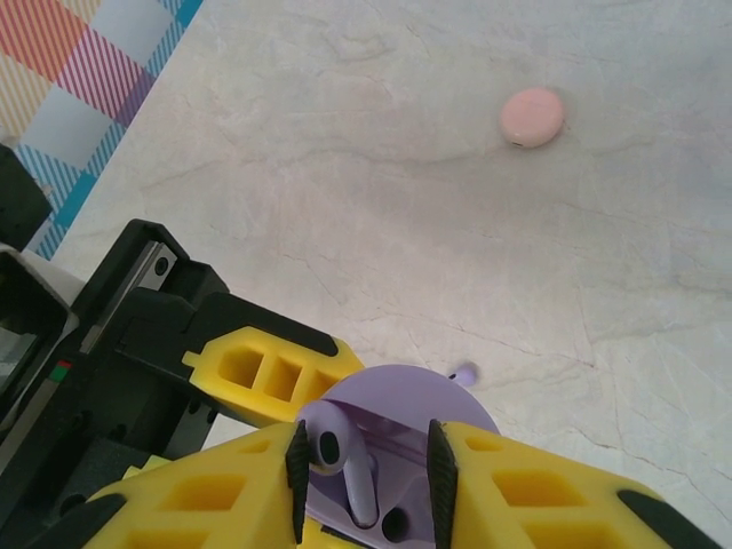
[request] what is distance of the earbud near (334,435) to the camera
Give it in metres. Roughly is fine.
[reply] 0.10 metres
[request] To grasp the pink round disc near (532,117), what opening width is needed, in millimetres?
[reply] 48 millimetres
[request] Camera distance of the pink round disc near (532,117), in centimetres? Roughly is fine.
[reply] 36 centimetres
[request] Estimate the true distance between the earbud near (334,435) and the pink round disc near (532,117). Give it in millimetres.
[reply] 343 millimetres
